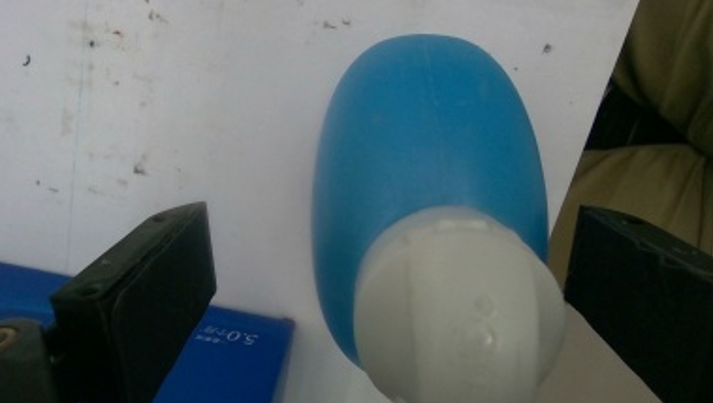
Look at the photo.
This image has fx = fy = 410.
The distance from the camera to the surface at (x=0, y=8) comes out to 0.224 m.
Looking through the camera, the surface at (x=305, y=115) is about 0.239 m away.
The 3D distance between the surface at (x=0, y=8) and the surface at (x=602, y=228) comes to 0.311 m.
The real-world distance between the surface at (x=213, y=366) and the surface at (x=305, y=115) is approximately 0.147 m.
